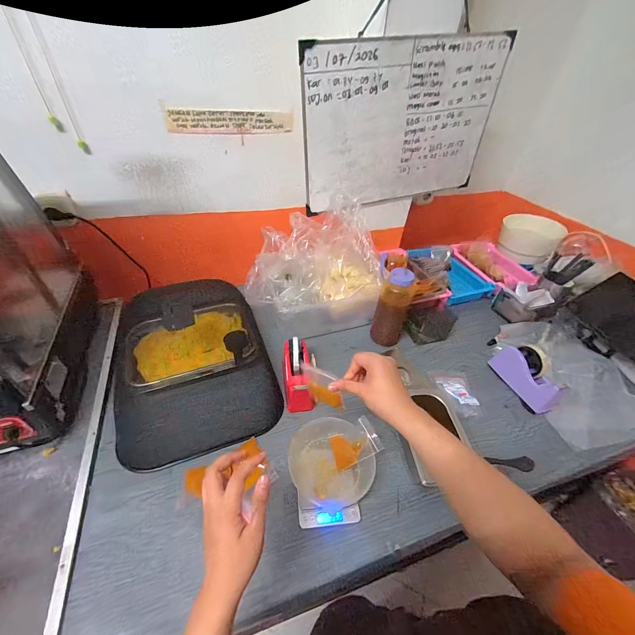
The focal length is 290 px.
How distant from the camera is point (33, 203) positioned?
63.7cm

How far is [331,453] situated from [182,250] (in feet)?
2.743

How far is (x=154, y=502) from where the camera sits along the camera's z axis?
1.680 ft

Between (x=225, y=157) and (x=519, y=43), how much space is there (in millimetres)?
1394

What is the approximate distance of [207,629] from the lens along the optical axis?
0.897ft

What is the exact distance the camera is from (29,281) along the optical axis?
0.602m

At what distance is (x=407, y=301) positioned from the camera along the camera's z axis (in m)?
0.823

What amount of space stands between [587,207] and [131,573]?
1.944m

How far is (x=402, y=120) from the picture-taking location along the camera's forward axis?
0.812 m

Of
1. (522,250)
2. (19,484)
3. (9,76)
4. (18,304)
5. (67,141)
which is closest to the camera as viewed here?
(19,484)

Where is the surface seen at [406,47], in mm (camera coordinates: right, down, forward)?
(212, -646, 702)

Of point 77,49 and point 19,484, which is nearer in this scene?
point 19,484

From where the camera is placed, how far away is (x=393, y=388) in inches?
15.05

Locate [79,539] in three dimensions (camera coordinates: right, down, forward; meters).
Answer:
(-0.380, 0.354, 0.467)

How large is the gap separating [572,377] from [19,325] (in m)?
1.225

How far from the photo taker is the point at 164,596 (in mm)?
439

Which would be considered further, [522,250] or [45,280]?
[522,250]

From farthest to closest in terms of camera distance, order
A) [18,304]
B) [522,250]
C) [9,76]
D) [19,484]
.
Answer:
1. [522,250]
2. [9,76]
3. [18,304]
4. [19,484]

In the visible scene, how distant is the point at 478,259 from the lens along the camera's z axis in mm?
1043

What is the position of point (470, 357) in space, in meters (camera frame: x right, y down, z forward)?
(0.402, 0.105, 0.768)

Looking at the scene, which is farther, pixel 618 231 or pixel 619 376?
pixel 618 231

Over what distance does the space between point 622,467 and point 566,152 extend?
1279 millimetres

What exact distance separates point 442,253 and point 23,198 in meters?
1.223
